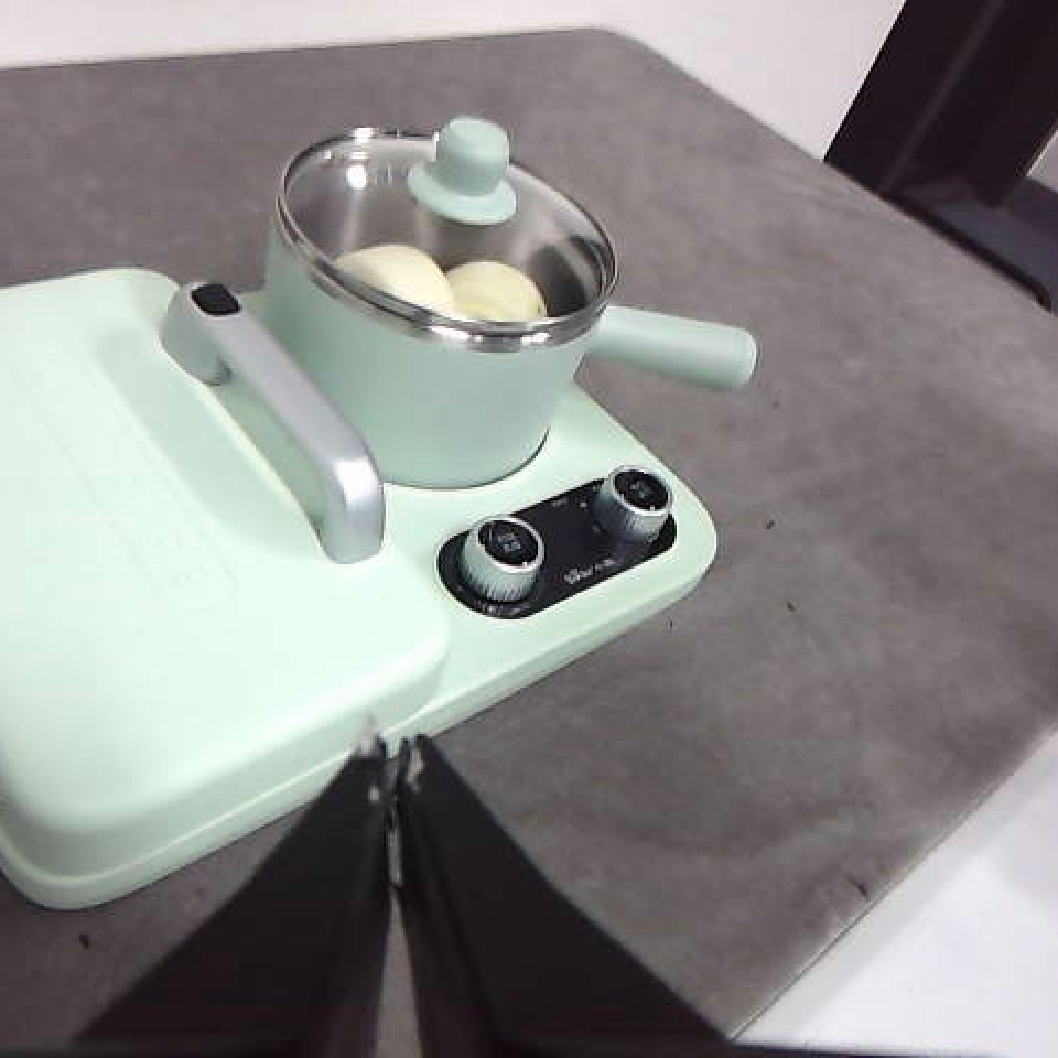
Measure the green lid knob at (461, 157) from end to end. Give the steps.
Physical span ≈ 4.4 cm
Edges: (461, 117), (461, 221)
Apparent span = 221 − 117 = 104 px
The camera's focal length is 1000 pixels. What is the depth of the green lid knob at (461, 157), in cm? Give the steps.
Distance = focal length × physical span / apparent span = 1000 × 4.4 / 104 = 42.3 cm
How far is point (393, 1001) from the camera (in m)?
0.358
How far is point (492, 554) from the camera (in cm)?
42.0
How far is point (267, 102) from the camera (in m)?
0.809
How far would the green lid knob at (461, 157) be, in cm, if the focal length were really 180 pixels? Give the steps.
Distance = focal length × physical span / apparent span = 180 × 4.4 / 104 = 7.6 cm
